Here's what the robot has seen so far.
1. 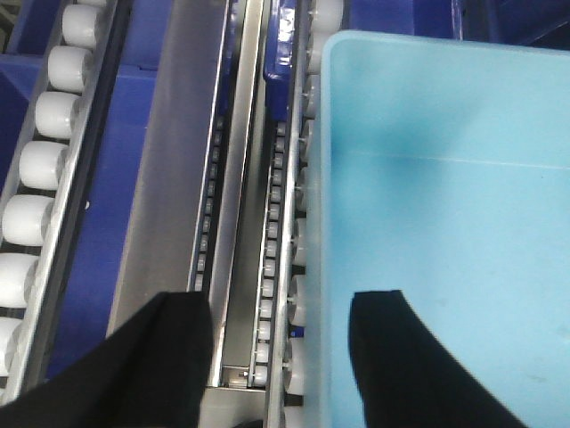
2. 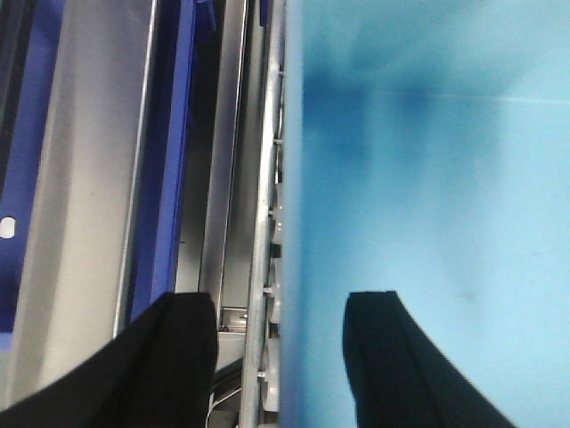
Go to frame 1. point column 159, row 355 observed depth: 8.7 centimeters
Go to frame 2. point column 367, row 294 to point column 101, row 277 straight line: 12.3 centimeters
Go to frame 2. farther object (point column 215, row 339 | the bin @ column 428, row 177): the bin @ column 428, row 177
